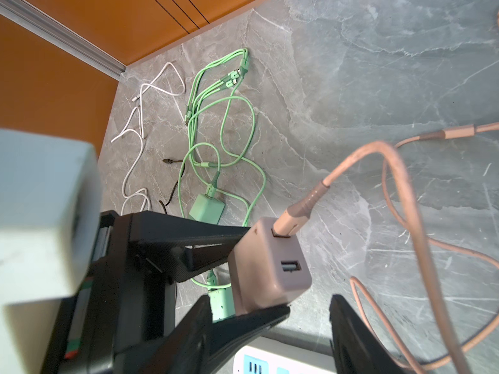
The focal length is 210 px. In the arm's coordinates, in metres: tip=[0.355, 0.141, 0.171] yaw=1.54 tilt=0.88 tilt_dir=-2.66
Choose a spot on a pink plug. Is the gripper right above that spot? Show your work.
Pink plug: pixel (270, 267)
Where the gripper would land: (279, 303)
Gap right in the image ≈ -0.003 m
Gap up in the image ≈ 0.015 m
Image right, in the arm's axes = (cos(yaw), sin(yaw)) = (cos(1.54), sin(1.54)) = (0.031, 1.000)
Image up, in the arm's axes = (-sin(yaw), cos(yaw)) = (-1.000, 0.031)
Move = gap right × image right + gap up × image up = -0.003 × (0.031, 1.000) + 0.015 × (-1.000, 0.031) = (-0.015, -0.003) m
Goal = tip + move = (0.355, 0.141) + (-0.015, -0.003) = (0.340, 0.138) m
Distance to move = √((-0.015)² + (-0.003)²) = 0.015 m
Lined up (within 0.02 m)? 0.015 < 0.02, so yes
